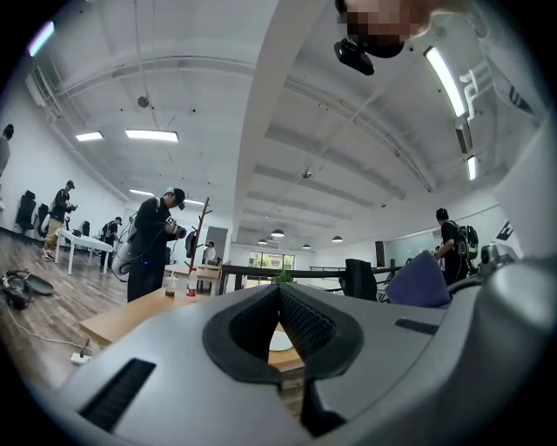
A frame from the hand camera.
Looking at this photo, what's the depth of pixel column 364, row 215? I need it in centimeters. 597.4 centimeters
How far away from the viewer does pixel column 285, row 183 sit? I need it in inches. 173.7 inches
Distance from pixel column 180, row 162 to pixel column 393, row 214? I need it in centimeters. 868.9 centimeters
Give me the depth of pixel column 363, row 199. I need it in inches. 198.2 inches
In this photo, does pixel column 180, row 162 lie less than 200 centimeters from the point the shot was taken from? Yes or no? no
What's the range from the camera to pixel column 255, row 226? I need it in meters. 6.906 meters
